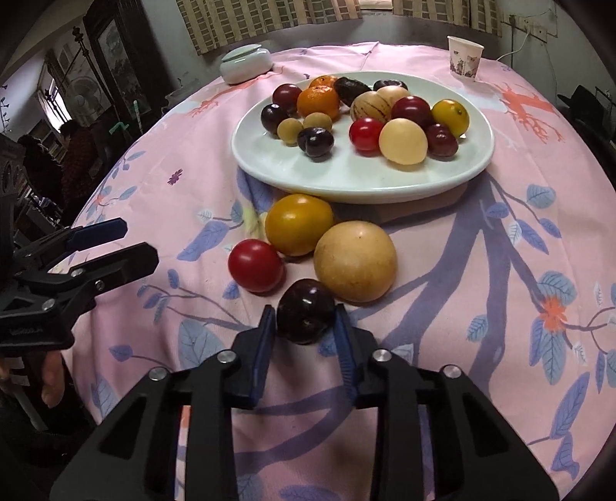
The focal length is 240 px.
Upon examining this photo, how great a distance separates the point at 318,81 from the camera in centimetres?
23.4

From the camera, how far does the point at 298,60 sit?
0.460 meters

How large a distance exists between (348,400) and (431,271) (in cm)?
8.7

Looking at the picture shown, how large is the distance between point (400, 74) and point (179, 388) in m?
0.367

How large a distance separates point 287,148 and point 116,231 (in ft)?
0.587

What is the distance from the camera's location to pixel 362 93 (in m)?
0.199

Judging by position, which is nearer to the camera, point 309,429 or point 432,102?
point 309,429

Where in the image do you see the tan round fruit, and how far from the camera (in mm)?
[355,262], 112 mm

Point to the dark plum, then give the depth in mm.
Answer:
[306,310], 110 mm

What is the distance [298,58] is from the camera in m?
0.467

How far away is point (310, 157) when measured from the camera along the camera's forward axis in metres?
0.200

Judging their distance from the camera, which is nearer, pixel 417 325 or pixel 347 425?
pixel 347 425

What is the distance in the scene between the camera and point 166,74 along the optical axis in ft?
3.547

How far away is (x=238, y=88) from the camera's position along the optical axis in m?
0.426

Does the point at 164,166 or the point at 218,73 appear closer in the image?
the point at 164,166

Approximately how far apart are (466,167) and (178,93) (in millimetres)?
1231

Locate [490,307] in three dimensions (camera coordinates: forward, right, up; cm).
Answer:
(10.5, 10.9, -3.2)

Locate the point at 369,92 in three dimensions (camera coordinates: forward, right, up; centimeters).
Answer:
(18.1, 6.1, 15.1)

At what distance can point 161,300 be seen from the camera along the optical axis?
0.159 m
